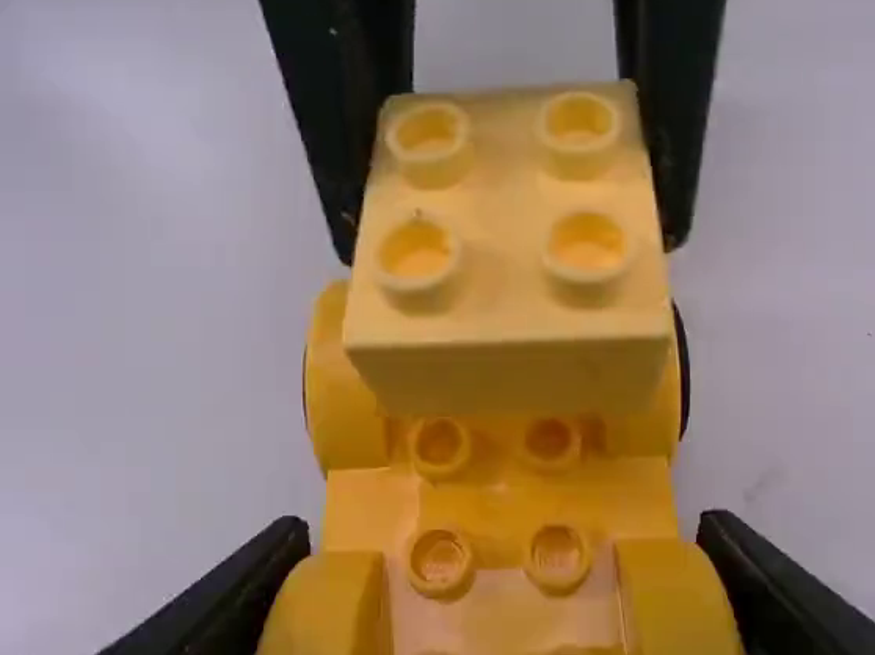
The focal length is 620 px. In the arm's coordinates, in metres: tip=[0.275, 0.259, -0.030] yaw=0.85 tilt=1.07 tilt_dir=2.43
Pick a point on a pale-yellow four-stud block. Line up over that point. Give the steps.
Pale-yellow four-stud block: pixel (505, 372)
Going straight down, the gripper lands at: (508, 548)
Gap right in the picture ~ 0.000 m
Gap up in the picture ~ 0.007 m
Picture right, in the arm's axes = (cos(yaw), sin(yaw)) = (cos(0.85), sin(0.85)) = (0.660, 0.751)
Picture up, in the arm's axes = (-sin(yaw), cos(yaw)) = (-0.751, 0.660)
Move = gap right * picture right + gap up * picture up = 0.000 * (0.660, 0.751) + 0.007 * (-0.751, 0.660) = (-0.005, 0.005) m
Goal = tip + move = (0.275, 0.259) + (-0.005, 0.005) = (0.270, 0.264) m
Distance to move = sqrt((-0.005)**2 + 0.005**2) = 0.007 m
Lined up before the move (within 0.02 m)? 0.007 < 0.02, so yes
